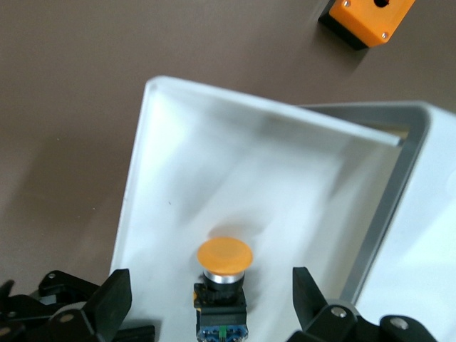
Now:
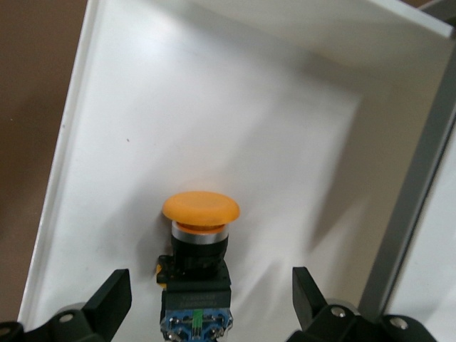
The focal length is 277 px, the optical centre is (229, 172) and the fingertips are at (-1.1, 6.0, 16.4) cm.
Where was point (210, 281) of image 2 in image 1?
[232, 307]
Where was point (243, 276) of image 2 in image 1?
[256, 296]
